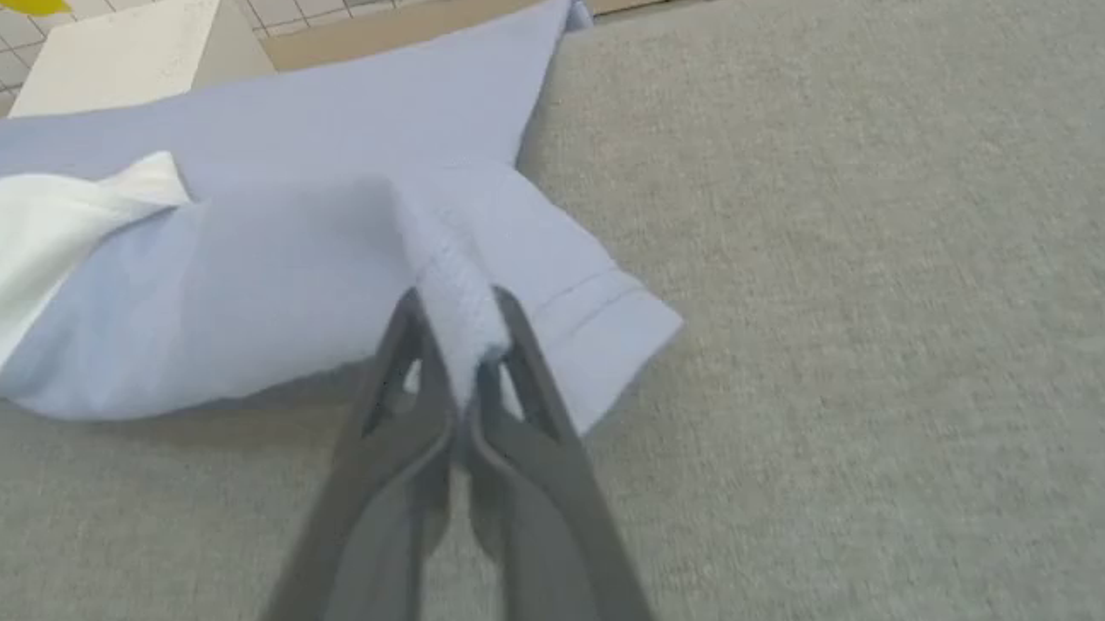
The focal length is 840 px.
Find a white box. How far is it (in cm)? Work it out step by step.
Position in the image: (140, 55)
Endpoints: (24, 82), (252, 27)
Span in the image = √((252 − 24)² + (82 − 27)²) = 235 px
True span ≈ 22.8 cm
Depth = focal length × true span ÷ span in the image = 840 × 22.8 ÷ 235 = 81.5 cm
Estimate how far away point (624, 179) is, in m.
0.264
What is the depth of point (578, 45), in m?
0.312
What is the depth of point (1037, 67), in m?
0.245
